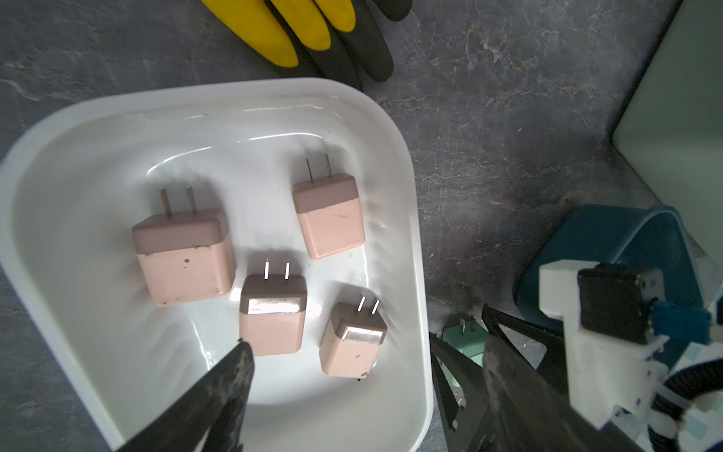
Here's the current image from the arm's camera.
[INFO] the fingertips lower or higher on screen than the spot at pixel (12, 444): higher
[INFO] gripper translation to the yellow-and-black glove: 32 millimetres to the left / 111 millimetres up / 104 millimetres forward
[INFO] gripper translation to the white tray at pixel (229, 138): 82 millimetres to the left / 60 millimetres up / 97 millimetres forward
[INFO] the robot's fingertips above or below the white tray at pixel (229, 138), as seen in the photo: below
